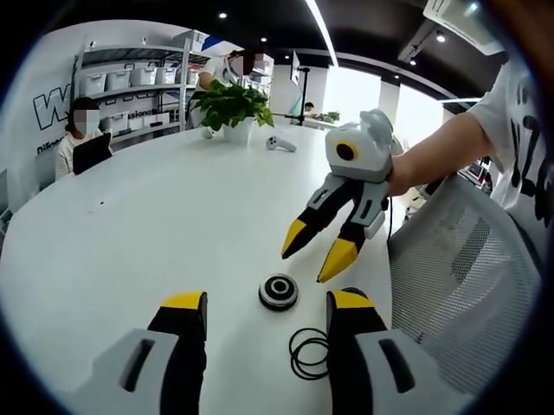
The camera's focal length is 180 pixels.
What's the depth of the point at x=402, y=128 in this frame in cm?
~381 cm.
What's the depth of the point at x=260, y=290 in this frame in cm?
~18 cm.
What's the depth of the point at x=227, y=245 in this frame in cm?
~25 cm.
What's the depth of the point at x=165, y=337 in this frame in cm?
~5 cm.
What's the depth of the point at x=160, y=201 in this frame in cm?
~33 cm.
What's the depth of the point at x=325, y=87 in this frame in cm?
~422 cm.
